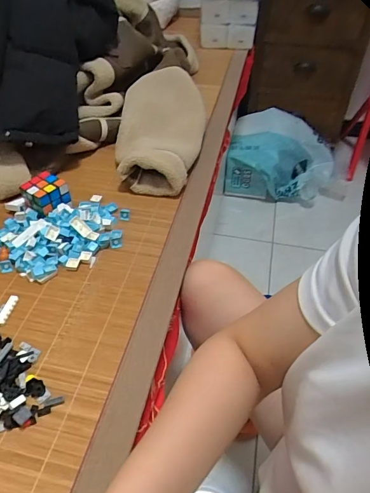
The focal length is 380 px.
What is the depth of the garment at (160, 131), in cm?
82.9
